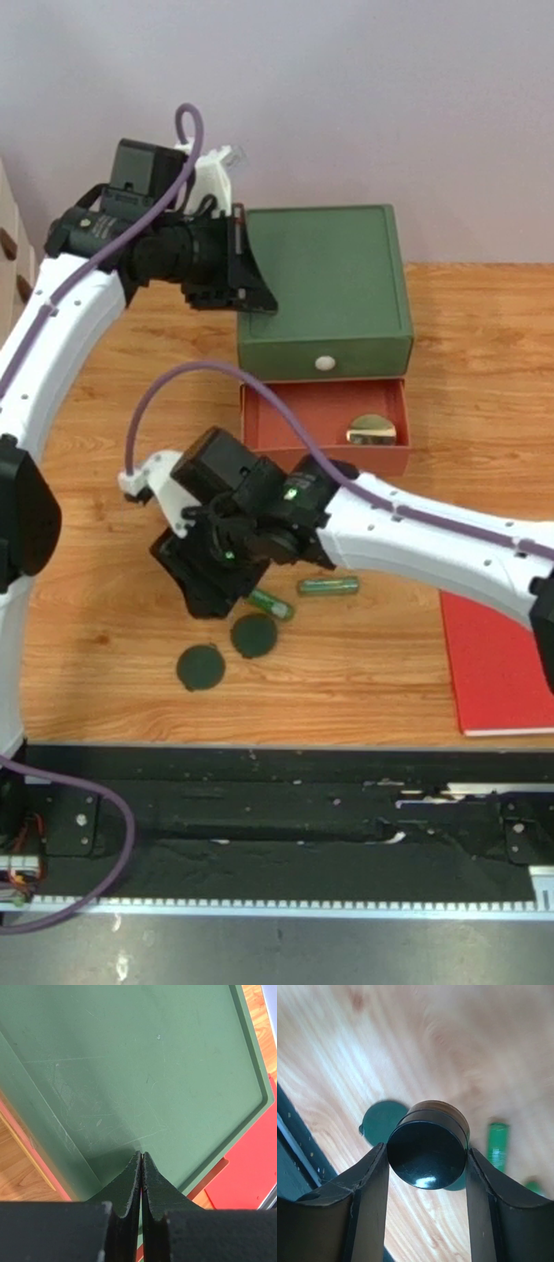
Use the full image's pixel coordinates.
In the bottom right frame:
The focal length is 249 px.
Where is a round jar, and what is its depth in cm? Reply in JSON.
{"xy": [429, 1152], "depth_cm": 13.1}
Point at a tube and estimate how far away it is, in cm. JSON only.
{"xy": [497, 1145], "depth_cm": 22.9}
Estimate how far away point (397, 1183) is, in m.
0.262
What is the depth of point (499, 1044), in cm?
20.8
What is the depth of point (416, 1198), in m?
0.263
